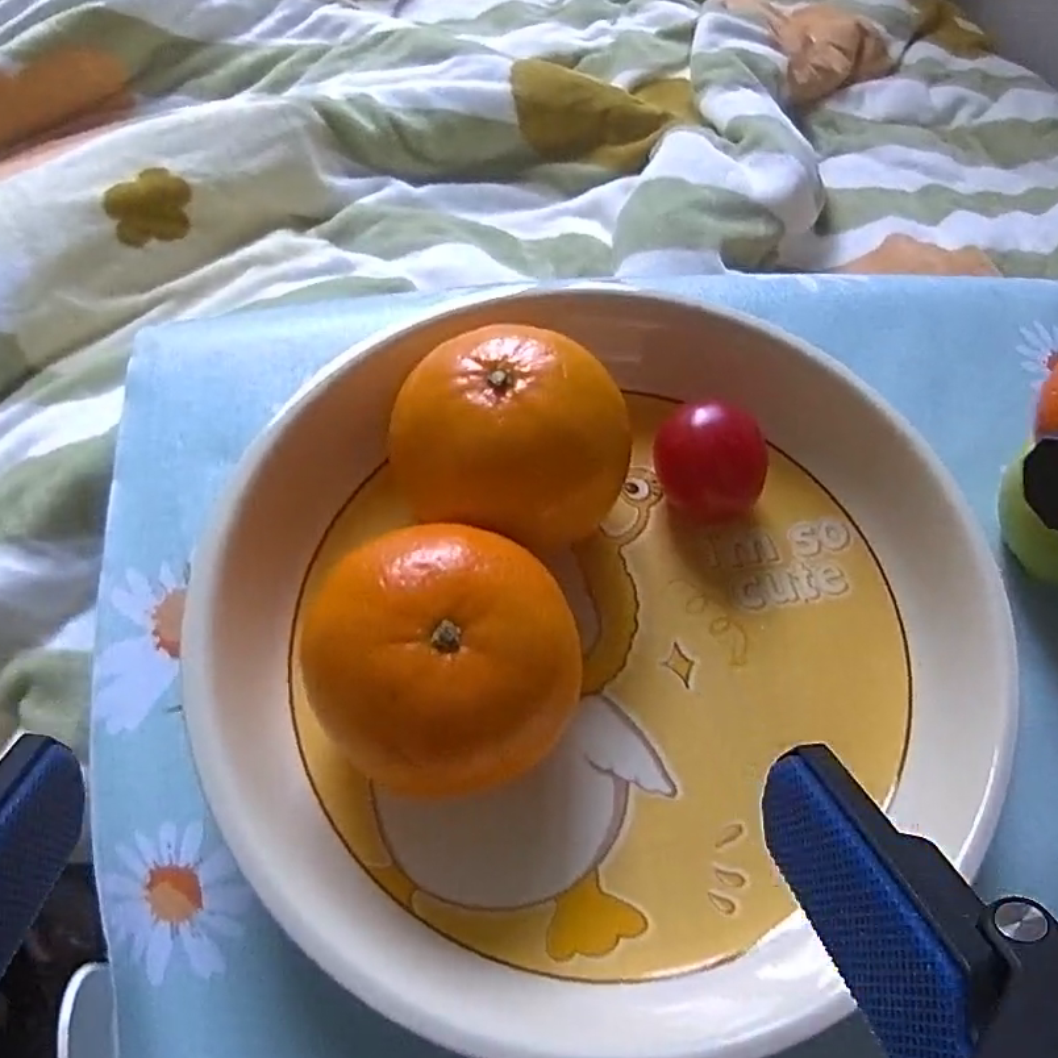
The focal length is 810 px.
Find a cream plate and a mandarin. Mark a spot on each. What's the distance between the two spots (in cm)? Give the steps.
Cream plate: pixel (598, 916), depth ≈ 16.2 cm
Mandarin: pixel (436, 637), depth ≈ 15.1 cm
Offset in the image plane ≈ 7.6 cm
Depth offset = 16.2 − 15.1 = 1.1 cm
Distance = √(offset in the image plane² + depth offset²) = √(7.6² + 1.1²) = 7.7 cm
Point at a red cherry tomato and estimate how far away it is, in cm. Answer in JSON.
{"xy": [707, 453], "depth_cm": 19.8}
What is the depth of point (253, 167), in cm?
55.7
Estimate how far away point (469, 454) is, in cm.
17.7
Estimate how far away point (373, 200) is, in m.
0.570
